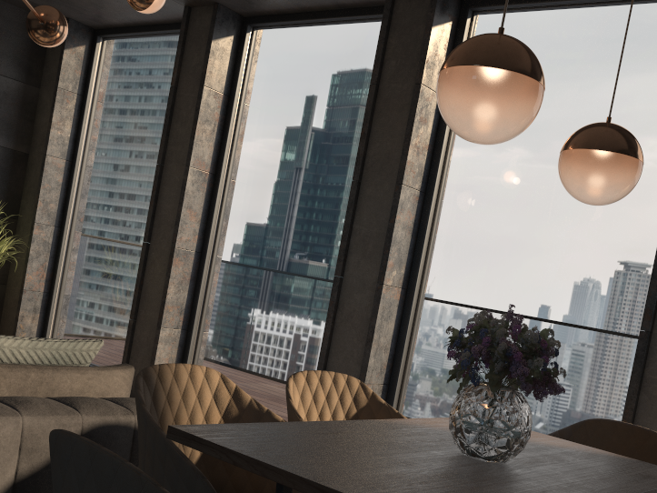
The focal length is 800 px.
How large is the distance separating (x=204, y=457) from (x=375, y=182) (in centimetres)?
287

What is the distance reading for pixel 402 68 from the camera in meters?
4.96

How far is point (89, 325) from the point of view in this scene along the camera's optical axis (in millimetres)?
6991

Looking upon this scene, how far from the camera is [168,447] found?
1934 millimetres

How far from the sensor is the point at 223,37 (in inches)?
241

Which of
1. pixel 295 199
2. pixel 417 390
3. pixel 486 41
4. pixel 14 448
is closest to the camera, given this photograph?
pixel 486 41

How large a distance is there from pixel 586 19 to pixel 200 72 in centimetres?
285

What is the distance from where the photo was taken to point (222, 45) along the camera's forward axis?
241 inches

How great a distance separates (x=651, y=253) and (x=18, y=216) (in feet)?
18.3

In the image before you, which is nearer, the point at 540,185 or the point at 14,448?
the point at 14,448

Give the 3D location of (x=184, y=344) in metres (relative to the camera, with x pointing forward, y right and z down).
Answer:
(6.13, -1.11, 0.75)

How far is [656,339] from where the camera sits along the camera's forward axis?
375cm

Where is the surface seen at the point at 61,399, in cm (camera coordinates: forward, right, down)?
(271, -90, 52)

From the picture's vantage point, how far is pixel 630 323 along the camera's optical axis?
410 centimetres

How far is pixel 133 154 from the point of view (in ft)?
22.8

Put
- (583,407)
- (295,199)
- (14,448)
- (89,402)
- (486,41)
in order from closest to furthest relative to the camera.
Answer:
1. (486,41)
2. (14,448)
3. (89,402)
4. (583,407)
5. (295,199)

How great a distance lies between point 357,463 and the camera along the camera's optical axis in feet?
5.60

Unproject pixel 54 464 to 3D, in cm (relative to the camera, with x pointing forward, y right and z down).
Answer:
(131, -45, 36)

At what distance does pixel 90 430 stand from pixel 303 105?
142 inches

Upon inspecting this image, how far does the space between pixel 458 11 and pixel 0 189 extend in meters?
4.43

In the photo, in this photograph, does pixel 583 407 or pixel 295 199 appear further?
pixel 295 199

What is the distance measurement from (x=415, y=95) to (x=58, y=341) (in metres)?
2.74

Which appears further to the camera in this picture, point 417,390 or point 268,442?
point 417,390
